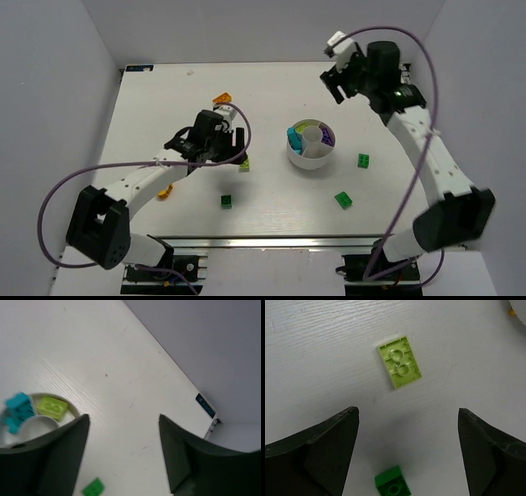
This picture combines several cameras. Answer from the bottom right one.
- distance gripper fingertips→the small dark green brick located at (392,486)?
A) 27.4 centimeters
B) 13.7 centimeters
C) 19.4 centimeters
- B
